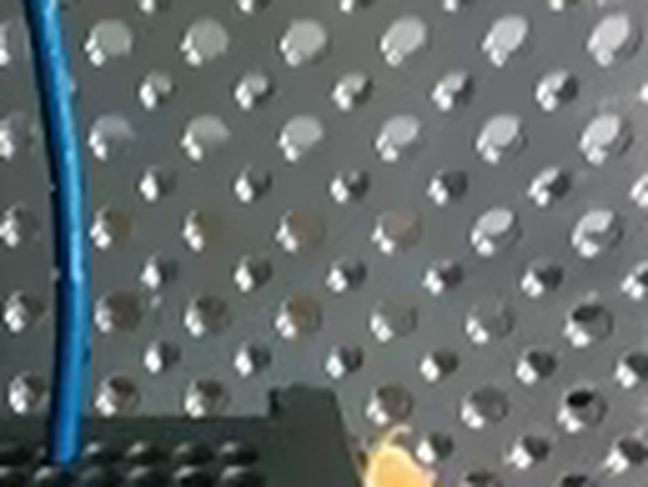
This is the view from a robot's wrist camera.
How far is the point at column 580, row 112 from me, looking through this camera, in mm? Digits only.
318
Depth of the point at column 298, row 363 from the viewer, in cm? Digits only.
33.4
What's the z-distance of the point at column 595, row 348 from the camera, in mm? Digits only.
334
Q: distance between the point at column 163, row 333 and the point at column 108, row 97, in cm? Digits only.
5.4
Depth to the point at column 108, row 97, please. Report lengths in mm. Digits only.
314
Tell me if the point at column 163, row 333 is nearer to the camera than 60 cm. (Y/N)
Y
